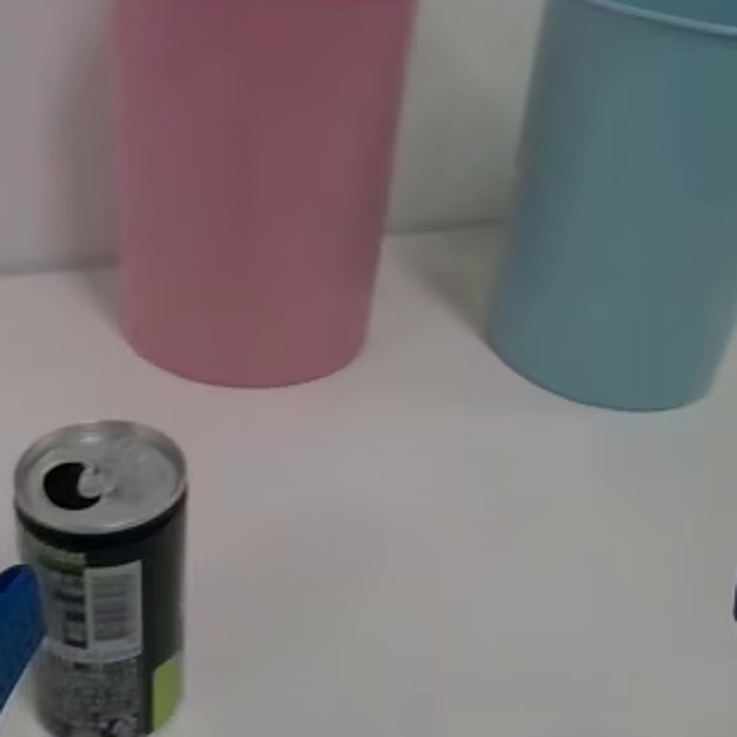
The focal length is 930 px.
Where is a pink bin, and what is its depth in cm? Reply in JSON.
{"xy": [258, 112], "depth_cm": 44.4}
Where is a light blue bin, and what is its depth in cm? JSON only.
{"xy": [655, 154], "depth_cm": 47.2}
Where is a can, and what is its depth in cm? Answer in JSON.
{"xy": [105, 532], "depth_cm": 27.1}
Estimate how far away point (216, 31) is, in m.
0.42
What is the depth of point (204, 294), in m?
0.50
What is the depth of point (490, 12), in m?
0.66
